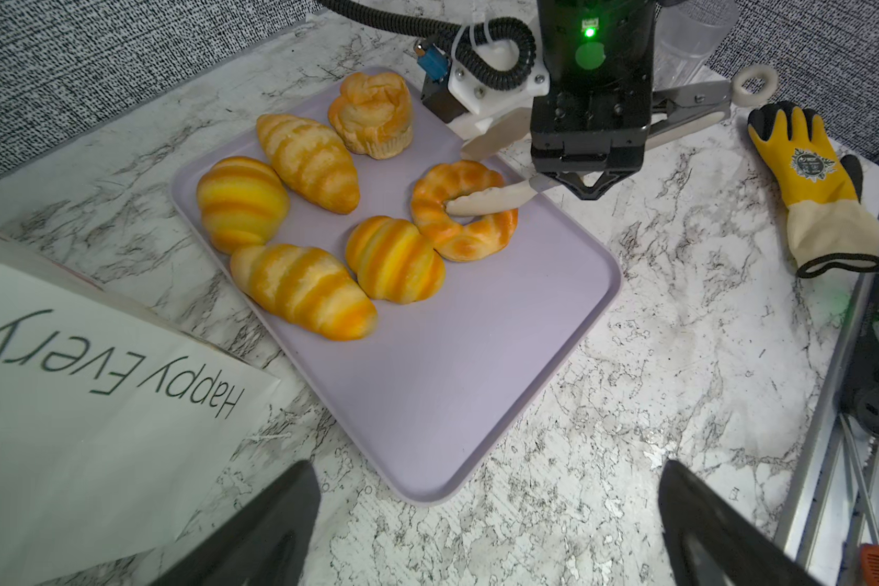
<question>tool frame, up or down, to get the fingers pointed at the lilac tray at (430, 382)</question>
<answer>Move down.</answer>
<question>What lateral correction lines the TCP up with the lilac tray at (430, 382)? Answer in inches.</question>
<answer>Roughly 1.7 inches to the left.</answer>
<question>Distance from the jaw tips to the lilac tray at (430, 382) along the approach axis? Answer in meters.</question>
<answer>Estimated 0.161 meters.</answer>
